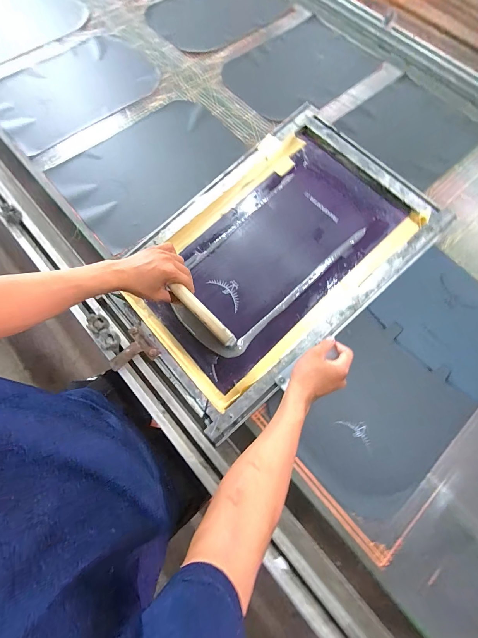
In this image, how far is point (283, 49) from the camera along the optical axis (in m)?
0.921

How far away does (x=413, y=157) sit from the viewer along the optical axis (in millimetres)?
851

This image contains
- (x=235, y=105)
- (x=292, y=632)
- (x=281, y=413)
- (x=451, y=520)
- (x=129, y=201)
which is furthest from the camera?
(x=292, y=632)

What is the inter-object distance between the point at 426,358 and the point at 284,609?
1220mm

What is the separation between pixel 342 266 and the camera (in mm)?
588

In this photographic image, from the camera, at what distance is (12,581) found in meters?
0.165

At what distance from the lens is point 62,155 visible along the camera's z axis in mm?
775

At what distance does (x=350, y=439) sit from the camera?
56.0 cm

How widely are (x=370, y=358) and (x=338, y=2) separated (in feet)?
4.095

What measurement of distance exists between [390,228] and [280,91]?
0.720m

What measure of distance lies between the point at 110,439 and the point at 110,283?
0.224 metres

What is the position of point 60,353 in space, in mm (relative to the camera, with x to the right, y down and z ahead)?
(-851, 165, 1350)

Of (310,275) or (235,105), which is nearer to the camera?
(310,275)

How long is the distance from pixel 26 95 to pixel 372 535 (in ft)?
4.623

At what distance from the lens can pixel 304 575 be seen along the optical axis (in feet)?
1.502

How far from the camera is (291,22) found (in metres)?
0.944

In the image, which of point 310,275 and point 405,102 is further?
point 405,102

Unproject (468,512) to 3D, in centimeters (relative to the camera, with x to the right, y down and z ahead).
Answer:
(41.6, 35.1, 52.3)

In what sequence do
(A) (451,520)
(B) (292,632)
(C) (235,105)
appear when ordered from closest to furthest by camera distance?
(A) (451,520) → (C) (235,105) → (B) (292,632)

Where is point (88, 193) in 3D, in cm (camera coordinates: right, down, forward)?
(-38.4, -31.9, 71.3)

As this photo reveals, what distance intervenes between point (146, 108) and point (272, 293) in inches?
27.56

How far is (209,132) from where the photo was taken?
0.788 meters

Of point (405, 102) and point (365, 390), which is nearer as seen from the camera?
point (365, 390)
